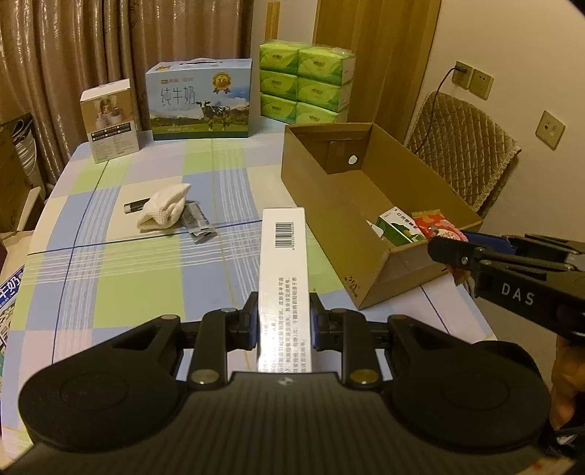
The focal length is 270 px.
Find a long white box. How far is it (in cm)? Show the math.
Position in the image: (281, 255)
Edge pixels: (258, 289), (308, 289)
Apparent size = 308 − 258 = 50 px
Actual size ≈ 2.5 cm
Distance = focal length × actual size / apparent size = 270 × 2.5 / 50 = 13.5 cm
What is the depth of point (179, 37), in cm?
110.1
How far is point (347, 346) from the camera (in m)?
0.077
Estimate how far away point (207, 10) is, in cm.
108.5
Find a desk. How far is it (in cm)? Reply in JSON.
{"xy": [121, 263], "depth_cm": 39.7}
